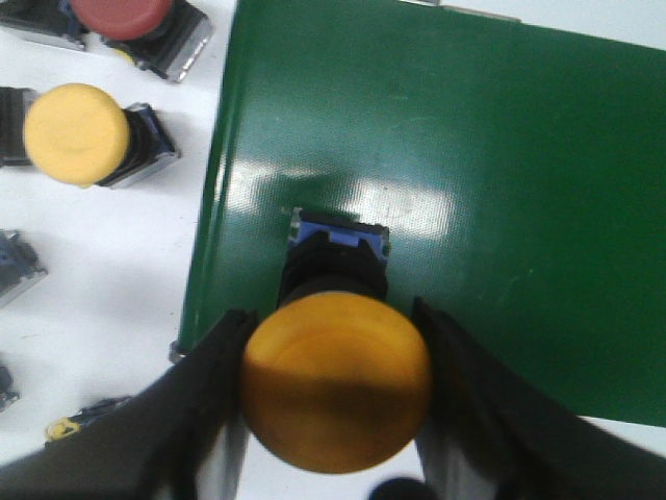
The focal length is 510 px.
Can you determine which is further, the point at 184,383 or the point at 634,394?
the point at 634,394

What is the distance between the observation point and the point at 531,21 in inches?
10.31

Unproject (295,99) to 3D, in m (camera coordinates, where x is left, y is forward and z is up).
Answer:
(0.015, 0.199, 0.050)

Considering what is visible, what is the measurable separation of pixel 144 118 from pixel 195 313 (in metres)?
0.097

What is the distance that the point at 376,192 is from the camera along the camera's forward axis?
202 mm

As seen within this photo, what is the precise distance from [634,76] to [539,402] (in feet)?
0.563

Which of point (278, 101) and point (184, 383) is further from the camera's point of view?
point (278, 101)

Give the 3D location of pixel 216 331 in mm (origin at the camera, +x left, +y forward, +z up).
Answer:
(25, 109, -22)

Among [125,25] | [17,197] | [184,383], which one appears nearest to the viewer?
[184,383]

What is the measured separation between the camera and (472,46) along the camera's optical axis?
7.83 inches

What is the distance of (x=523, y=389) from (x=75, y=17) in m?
0.253

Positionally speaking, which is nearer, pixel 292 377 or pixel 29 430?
pixel 292 377

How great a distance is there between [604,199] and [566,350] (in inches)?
2.45

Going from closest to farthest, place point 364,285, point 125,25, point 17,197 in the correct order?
1. point 364,285
2. point 125,25
3. point 17,197

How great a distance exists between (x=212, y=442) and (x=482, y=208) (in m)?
0.149

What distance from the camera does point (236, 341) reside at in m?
0.105

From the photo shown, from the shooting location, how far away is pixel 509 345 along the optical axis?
8.15 inches

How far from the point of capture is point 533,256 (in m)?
0.205

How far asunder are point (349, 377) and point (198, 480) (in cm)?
3.1

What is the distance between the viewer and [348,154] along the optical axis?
0.659 ft

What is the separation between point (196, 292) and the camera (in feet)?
0.666

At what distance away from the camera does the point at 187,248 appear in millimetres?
271

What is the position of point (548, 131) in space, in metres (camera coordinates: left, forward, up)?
(-0.085, 0.202, 0.037)
